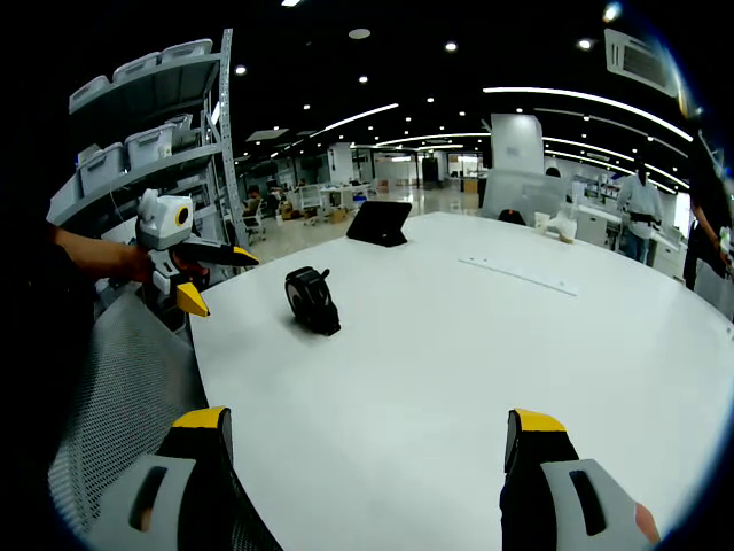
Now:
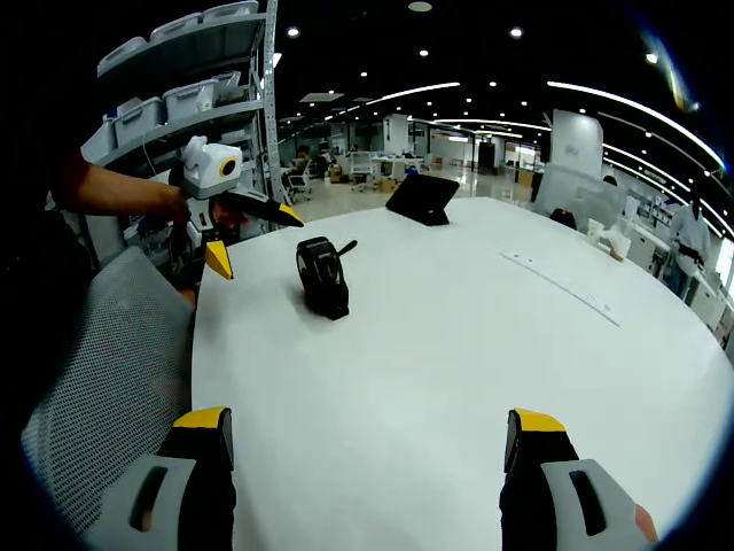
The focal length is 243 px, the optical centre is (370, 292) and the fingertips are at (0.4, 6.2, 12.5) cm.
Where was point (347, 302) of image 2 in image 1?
[337, 320]
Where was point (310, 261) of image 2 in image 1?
[301, 288]
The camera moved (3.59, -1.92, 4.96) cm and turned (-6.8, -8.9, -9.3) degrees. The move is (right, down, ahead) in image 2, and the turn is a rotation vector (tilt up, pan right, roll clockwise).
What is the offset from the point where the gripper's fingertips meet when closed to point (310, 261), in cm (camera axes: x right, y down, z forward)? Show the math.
Same point in image 1: (301, 288)
Lens distortion: small
Corrected for the turn = (301, 288) rotated by (6.8, 8.9, 9.3) degrees = (344, 252)
Parallax in x = 344 − 310 = 34 px
Pixels from centre = 344 − 370 = -26 px
Depth = (focal length × move right − pixels from centre × move ahead) ÷ parallax = (243 × 3.59 − (-26) × 4.96) ÷ 34 = (872.37 − (-128.96)) ÷ 34 = 1001.33 ÷ 34 = 29.5 cm
Right of the camera ≈ -7.5 cm
Down from the camera ≈ -3.9 cm
From the fingertips = (right, down, depth) − fingertips = (-7.5, -3.9, 29.5) − (0.4, 6.2, 12.5) = (-7.9, -10.1, 17.0) cm
Between the fingers? no
